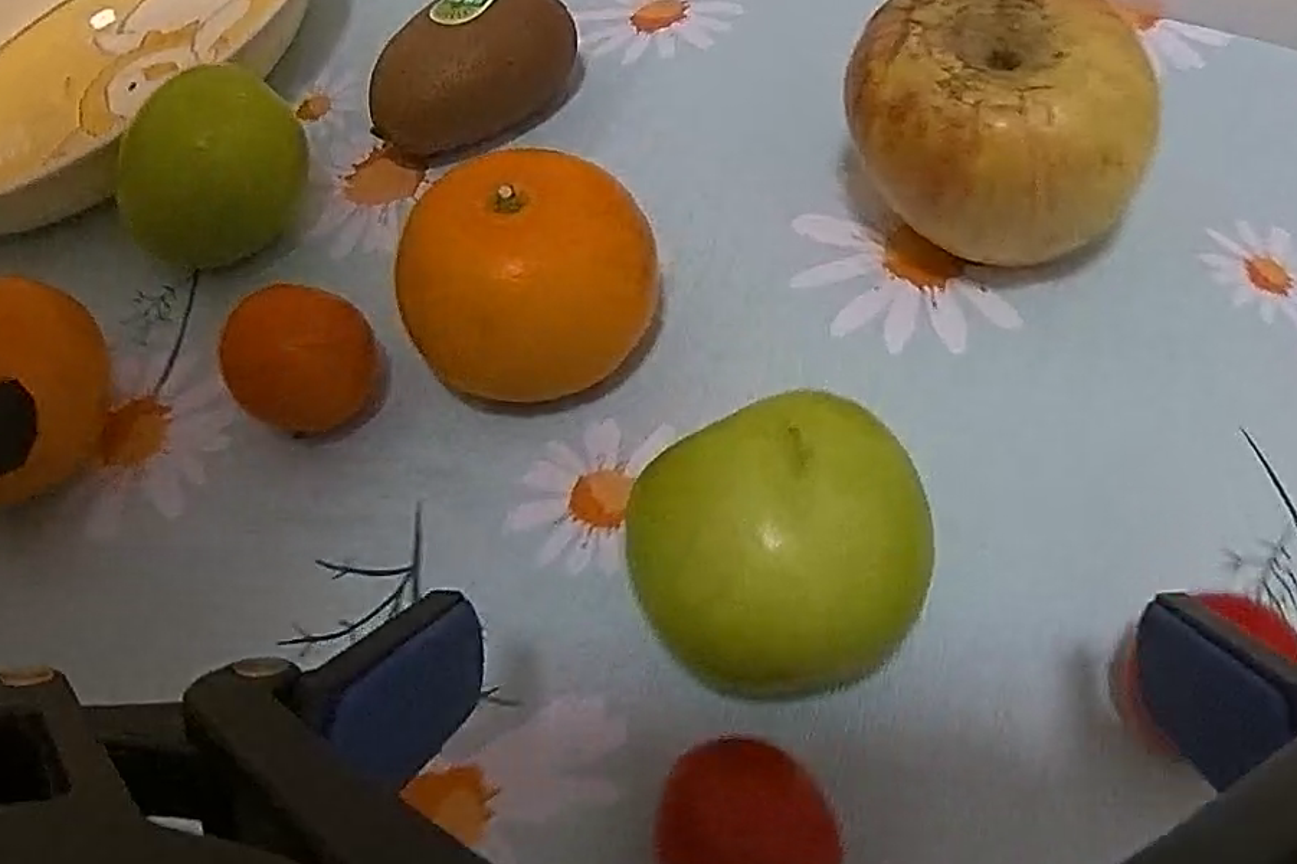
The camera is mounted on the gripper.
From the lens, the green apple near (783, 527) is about 17 cm away.
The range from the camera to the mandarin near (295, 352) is 21 cm.
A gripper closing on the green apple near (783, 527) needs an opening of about 5 cm.
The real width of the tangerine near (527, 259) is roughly 6 cm.
